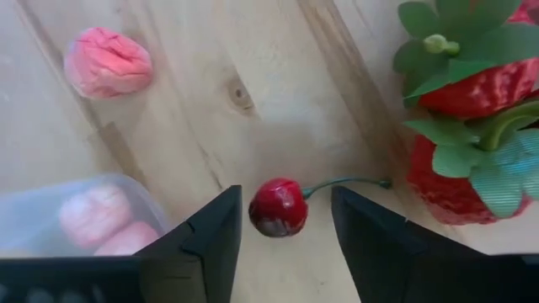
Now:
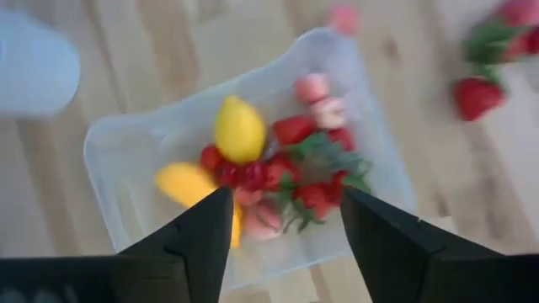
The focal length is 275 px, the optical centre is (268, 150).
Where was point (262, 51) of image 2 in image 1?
[34, 137]
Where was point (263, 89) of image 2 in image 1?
[56, 201]
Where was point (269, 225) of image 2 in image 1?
out of view
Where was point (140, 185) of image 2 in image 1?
out of view
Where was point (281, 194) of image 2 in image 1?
out of view
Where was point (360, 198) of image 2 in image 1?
on the gripper
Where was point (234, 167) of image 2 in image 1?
out of view
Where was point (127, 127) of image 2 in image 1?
out of view
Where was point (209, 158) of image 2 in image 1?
out of view
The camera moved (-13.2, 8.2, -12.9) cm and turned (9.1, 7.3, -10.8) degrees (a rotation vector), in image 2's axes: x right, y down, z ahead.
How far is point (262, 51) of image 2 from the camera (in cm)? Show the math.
Match in image 1: (34, 137)
Lens distortion: small
Corrected for the turn = (34, 137) rotated by (-9.1, -7.3, 10.8) degrees = (-28, 129)
Shift in x = -28 - 262 = -290 px
Pixels from centre = -28 - 268 = -296 px
Depth = (focal length * move right - pixels from centre * move ahead) / shift = (275 * (-13.2) - (-296) * (-12.9)) / (-290) = (-3630 - 3818.4) / (-290) = -7448.4 / (-290) = 25.7 cm
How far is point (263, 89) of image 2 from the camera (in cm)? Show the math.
Match in image 1: (56, 201)
Lens distortion: small
Corrected for the turn = (56, 201) rotated by (-9.1, -7.3, 10.8) degrees = (-27, 205)
Shift in x = -27 - 263 = -290 px
Pixels from centre = -27 - 268 = -295 px
Depth = (focal length * move right - pixels from centre * move ahead) / shift = (275 * (-13.2) - (-295) * (-12.9)) / (-290) = (-3630 - 3805.5) / (-290) = -7435.5 / (-290) = 25.6 cm
